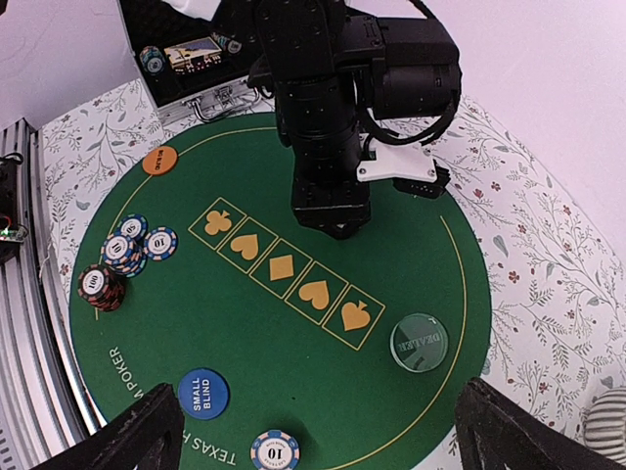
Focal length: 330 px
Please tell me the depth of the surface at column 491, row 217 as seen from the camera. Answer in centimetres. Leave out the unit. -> 40.5
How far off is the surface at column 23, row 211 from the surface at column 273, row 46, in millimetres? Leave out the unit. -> 449
